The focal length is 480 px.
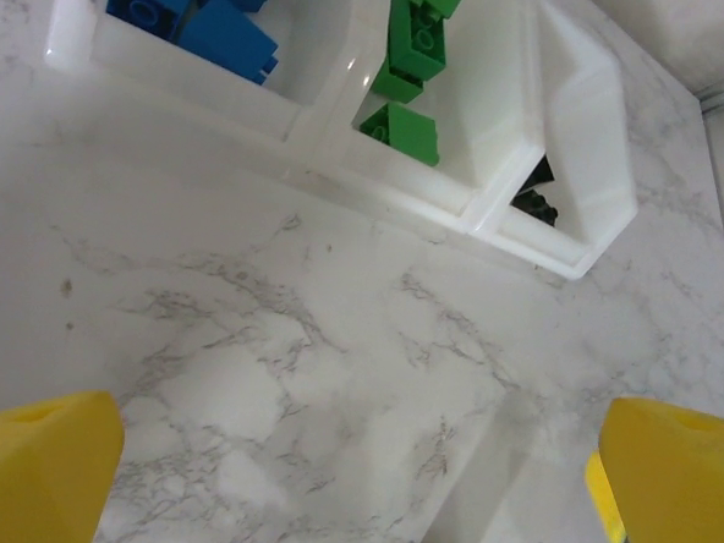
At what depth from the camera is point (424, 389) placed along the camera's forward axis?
0.297 meters

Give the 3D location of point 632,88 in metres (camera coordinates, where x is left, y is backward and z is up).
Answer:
(-0.341, -0.601, 0.230)

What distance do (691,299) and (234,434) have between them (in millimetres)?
549

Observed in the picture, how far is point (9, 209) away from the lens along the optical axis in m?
0.195

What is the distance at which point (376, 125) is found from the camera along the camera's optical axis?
30.6 cm

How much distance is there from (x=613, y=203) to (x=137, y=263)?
0.324 meters

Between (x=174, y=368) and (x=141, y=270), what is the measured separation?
48 mm

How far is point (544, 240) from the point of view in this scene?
1.105 ft

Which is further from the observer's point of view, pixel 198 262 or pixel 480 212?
pixel 480 212

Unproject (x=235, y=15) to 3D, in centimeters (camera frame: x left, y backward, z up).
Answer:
(6.4, -24.0, 13.0)

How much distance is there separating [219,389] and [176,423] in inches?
0.94

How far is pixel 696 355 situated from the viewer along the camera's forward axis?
1.718ft

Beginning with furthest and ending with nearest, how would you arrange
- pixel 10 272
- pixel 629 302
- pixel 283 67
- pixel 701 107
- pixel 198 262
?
pixel 701 107 → pixel 629 302 → pixel 283 67 → pixel 198 262 → pixel 10 272

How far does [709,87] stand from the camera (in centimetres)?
74.7

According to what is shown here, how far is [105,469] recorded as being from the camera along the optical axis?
91 mm

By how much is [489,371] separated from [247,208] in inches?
7.78

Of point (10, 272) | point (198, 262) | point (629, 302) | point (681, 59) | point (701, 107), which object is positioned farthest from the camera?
point (701, 107)

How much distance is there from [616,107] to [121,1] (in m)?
0.350

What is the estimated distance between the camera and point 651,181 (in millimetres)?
565

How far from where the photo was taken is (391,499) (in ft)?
0.869

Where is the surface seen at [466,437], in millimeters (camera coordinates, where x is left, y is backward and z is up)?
(-67, -307, -106)

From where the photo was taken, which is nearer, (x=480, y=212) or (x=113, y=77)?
(x=113, y=77)

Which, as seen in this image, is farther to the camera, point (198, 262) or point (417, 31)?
point (417, 31)
